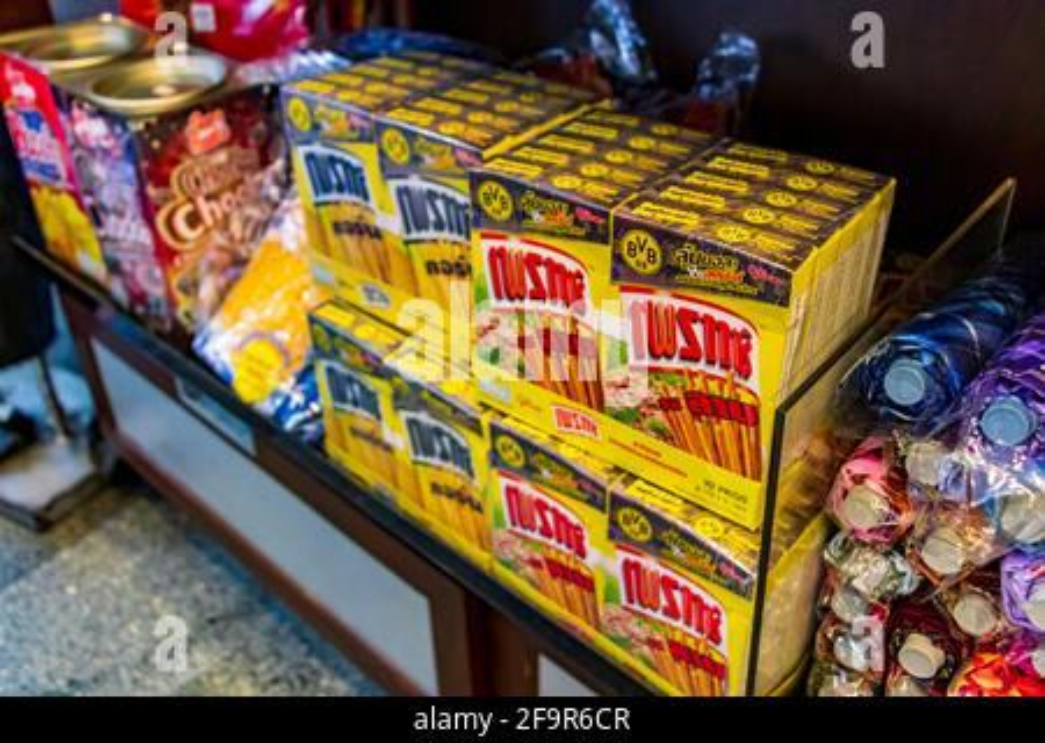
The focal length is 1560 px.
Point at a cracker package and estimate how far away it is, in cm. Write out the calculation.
Pixel: (716, 319)
Edges: (614, 463), (832, 166)
Apparent size = sqrt((832 - 614)**2 + (463 - 166)**2) = 368 px
True size ~ 20.7 cm
Distance from the camera = focal length * true size / apparent size = 1560 * 20.7 / 368 = 87.8 cm
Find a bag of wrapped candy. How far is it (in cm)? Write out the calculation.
Pixel: (268, 323)
Edges: (256, 407), (289, 200)
Apparent size = sqrt((289 - 256)**2 + (407 - 200)**2) = 210 px
True size ~ 16.6 cm
Distance from the camera = focal length * true size / apparent size = 1560 * 16.6 / 210 = 123.3 cm
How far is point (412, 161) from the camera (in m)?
0.986
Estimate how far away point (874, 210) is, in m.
0.876
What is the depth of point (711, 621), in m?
0.930
